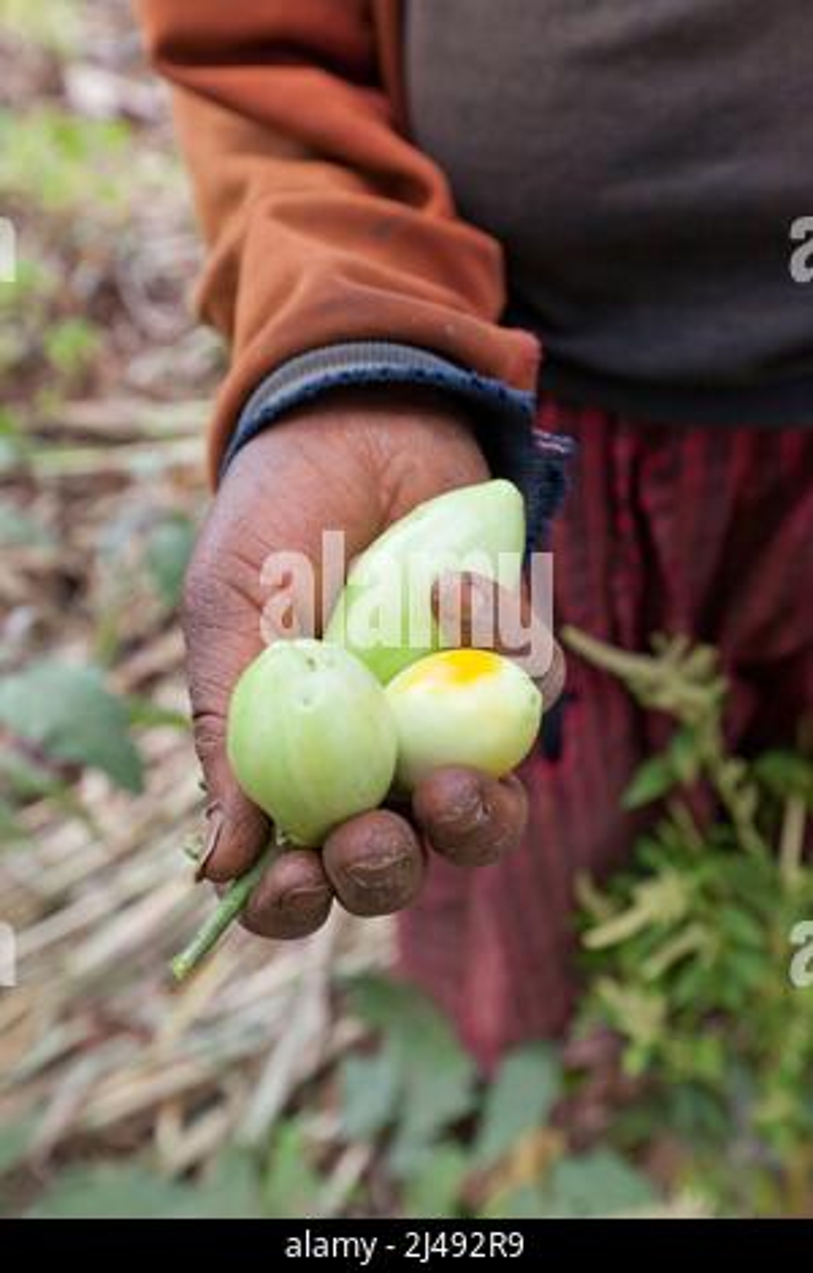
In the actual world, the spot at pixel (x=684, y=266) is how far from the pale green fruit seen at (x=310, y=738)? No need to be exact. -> approximately 31 cm
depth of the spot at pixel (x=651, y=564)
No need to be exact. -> approximately 107 cm
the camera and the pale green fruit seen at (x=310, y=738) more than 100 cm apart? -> no
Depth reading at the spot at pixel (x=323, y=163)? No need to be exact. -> approximately 98 cm
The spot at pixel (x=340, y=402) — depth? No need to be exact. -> approximately 88 cm
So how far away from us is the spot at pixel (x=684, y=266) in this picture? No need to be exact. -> approximately 94 cm
